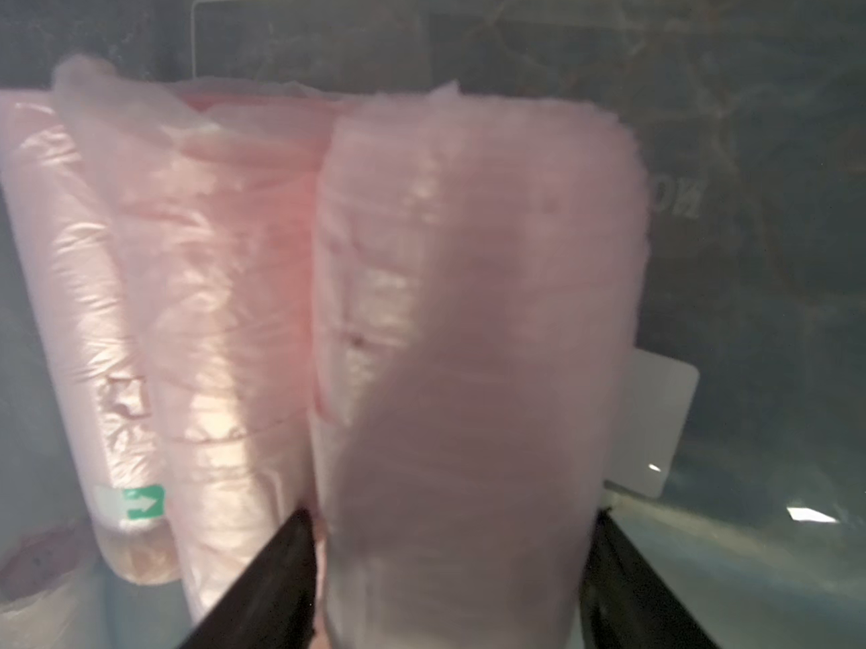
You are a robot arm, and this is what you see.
what correction lines the end effector up with the white sticker near (661, 382)? horizontal and vertical
Answer in millimeters. Answer in JSON. Use signs: + is right and up.

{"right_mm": 43, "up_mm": 31}

